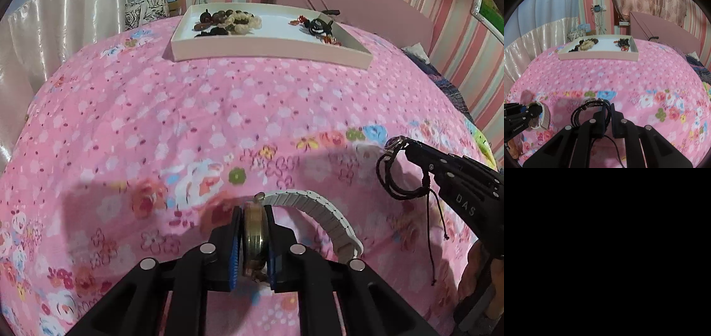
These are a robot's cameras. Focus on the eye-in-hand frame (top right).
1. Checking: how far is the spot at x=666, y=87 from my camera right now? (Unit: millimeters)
The spot at x=666, y=87 sits about 175 millimeters away.
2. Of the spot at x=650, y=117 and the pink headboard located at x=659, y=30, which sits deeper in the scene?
That would be the pink headboard located at x=659, y=30.
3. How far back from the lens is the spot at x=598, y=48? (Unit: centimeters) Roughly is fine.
It's about 34 centimeters away.
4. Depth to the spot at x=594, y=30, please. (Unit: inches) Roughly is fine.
Its depth is about 41 inches.
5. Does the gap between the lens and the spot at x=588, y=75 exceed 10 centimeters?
yes
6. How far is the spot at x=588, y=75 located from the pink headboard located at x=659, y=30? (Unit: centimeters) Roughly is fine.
Around 135 centimeters.
